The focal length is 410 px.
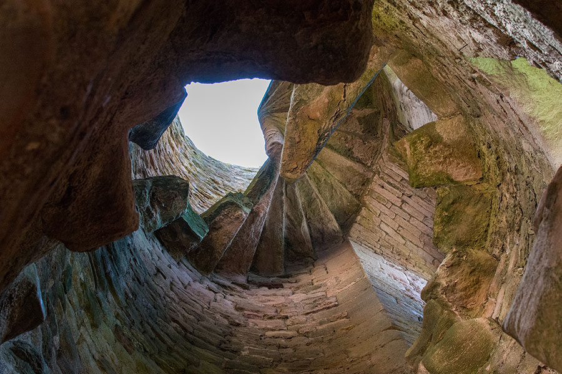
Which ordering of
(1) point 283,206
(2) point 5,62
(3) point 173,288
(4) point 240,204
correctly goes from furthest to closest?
1. (1) point 283,206
2. (4) point 240,204
3. (3) point 173,288
4. (2) point 5,62

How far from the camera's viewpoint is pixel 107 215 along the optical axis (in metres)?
1.38

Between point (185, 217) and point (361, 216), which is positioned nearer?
point (185, 217)

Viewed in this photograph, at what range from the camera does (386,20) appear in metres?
2.48

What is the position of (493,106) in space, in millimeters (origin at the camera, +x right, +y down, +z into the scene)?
(1104, -417, 2104)

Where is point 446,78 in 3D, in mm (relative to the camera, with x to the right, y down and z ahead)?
(1000, -657, 2443)

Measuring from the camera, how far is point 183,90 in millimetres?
1443

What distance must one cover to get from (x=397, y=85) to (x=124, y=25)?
5.44 metres

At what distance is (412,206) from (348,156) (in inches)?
49.4

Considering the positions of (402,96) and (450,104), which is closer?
(450,104)

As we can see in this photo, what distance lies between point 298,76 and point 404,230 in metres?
4.40

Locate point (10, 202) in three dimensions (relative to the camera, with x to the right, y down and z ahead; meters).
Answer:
(-0.69, 0.04, 1.03)

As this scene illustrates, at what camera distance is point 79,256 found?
106 inches

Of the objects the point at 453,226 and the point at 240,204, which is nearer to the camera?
the point at 453,226

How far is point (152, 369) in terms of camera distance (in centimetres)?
281

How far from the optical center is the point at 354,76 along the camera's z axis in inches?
59.7

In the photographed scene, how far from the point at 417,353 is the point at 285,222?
3727 mm

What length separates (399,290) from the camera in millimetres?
4297

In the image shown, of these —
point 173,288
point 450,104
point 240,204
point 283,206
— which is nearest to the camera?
point 450,104

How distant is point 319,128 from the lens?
3.21m

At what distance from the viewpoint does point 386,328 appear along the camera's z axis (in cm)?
321

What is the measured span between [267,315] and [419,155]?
2.36m

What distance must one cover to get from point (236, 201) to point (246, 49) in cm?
383
